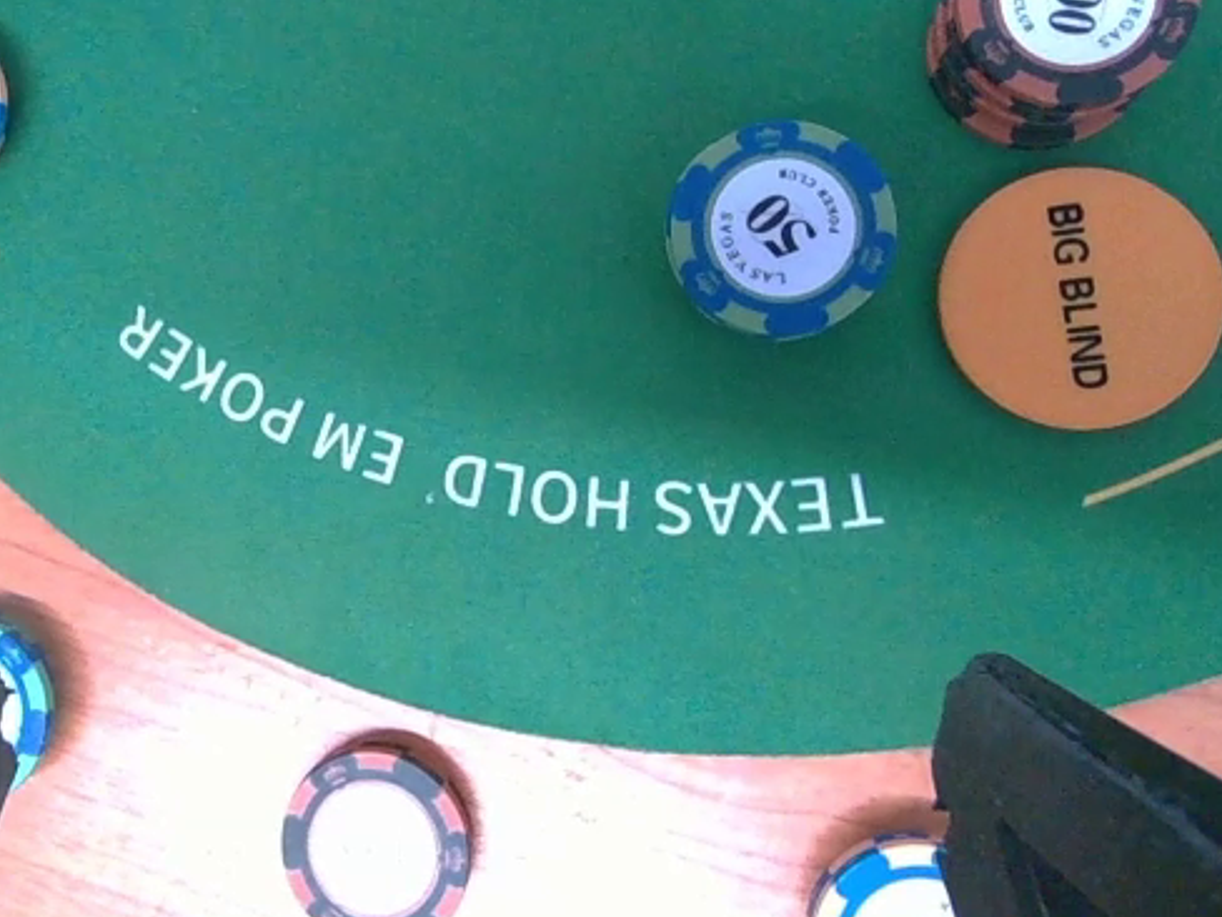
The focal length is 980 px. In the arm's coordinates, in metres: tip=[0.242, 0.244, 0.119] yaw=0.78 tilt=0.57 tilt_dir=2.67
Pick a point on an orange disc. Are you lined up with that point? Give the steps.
Orange disc: at (1080, 284)
Spot straight below the gripper: (584, 564)
Offset right in the image ≈ 0.093 m
Offset up in the image ≈ 0.054 m
Image right, in the arm's axes = (cos(yaw), sin(yaw)) = (cos(0.78), sin(0.78)) = (0.711, 0.703)
Image up, in the arm's axes = (-sin(yaw), cos(yaw)) = (-0.703, 0.711)
Move = offset right × image right + offset up × image up = 0.093 × (0.711, 0.703) + 0.054 × (-0.703, 0.711) = (0.028, 0.104) m
New position = tip + move = (0.242, 0.244) + (0.028, 0.104) = (0.270, 0.348) m
Length of the move = √(0.028² + 0.104²) = 0.108 m
Lined up (within 0.02 m)? 0.108 ≥ 0.02, so no
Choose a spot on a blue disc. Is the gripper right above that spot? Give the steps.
Blue disc: at (780, 216)
Spot straight below the gripper: (584, 564)
Offset right in the image ≈ 0.038 m
Offset up in the image ≈ 0.065 m
Image right, in the arm's axes = (cos(yaw), sin(yaw)) = (cos(0.78), sin(0.78)) = (0.711, 0.703)
Image up, in the arm's axes = (-sin(yaw), cos(yaw)) = (-0.703, 0.711)
Move = offset right × image right + offset up × image up = 0.038 × (0.711, 0.703) + 0.065 × (-0.703, 0.711) = (-0.019, 0.073) m
New position = tip + move = (0.242, 0.244) + (-0.019, 0.073) = (0.223, 0.317) m
Length of the move = √((-0.019)² + 0.073²) = 0.075 m
Lined up (within 0.02 m)? 0.075 ≥ 0.02, so no
